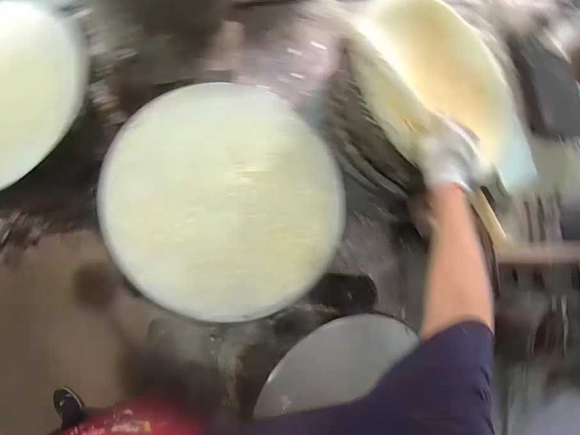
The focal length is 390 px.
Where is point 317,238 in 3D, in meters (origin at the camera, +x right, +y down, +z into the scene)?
(0.046, 0.033, 0.640)

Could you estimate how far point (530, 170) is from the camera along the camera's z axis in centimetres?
123.6

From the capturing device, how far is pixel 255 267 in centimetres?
58.7

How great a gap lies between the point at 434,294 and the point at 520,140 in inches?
34.36

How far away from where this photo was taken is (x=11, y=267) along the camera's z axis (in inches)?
40.55

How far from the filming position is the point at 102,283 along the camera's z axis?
114.0 cm

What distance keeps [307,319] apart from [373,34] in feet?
1.867

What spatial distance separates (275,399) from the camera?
567mm

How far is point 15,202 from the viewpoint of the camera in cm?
82.3

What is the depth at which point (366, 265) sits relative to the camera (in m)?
1.536

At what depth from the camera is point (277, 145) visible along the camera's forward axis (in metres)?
0.648

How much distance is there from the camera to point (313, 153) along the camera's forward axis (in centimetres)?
67.1

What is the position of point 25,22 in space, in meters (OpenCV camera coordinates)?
(-0.414, -0.341, 0.484)

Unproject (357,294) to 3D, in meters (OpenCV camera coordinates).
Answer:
(0.163, 0.176, 0.908)
